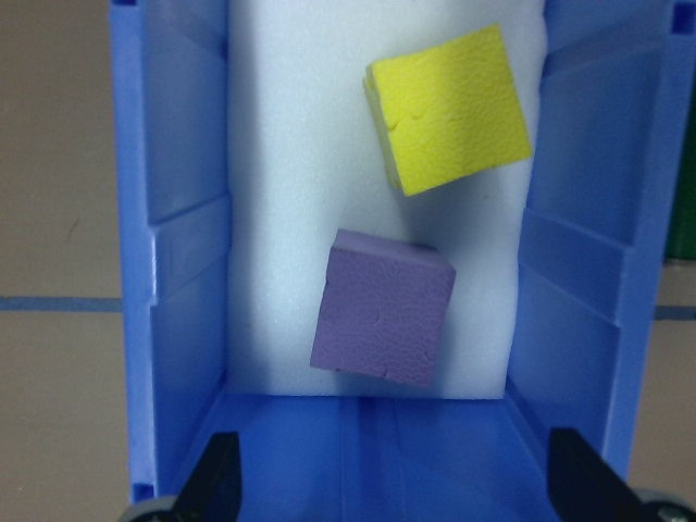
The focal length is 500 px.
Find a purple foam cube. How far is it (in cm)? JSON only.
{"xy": [381, 323], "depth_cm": 23.8}
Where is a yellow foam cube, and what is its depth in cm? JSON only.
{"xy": [451, 108], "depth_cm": 21.8}
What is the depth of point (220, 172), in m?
0.269
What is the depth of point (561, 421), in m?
0.240
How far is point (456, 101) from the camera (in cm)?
21.8
